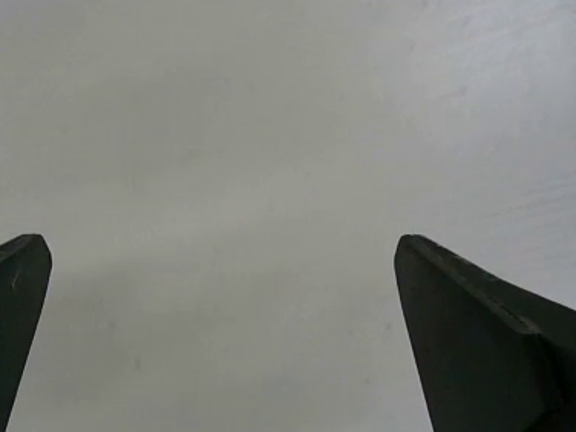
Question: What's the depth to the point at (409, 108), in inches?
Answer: 11.2 inches.

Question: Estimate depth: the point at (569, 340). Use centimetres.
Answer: 8.5 centimetres.

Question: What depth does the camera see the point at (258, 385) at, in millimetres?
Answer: 305 millimetres.

